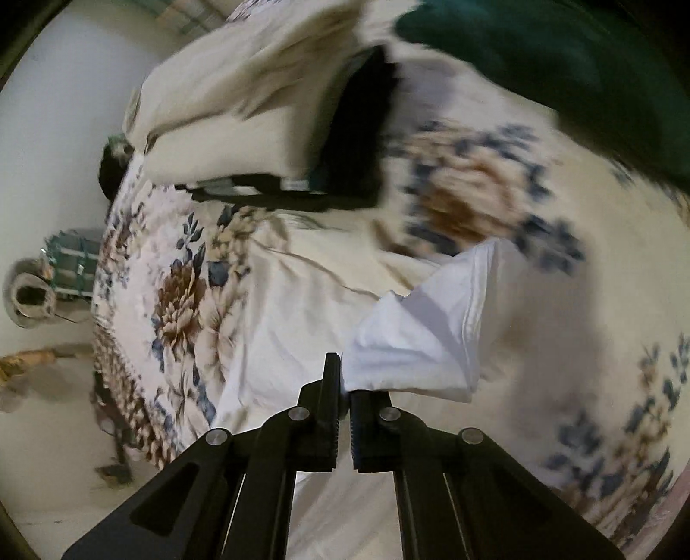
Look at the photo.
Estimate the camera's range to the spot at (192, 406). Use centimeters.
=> about 30.9 cm
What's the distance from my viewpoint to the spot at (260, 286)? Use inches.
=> about 11.6 in
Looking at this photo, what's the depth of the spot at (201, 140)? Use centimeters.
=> about 19.2 cm
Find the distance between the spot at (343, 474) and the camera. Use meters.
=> about 0.216 m
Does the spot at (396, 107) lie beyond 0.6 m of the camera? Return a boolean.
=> false
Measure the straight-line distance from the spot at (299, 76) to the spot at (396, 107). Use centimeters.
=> about 12.9 cm
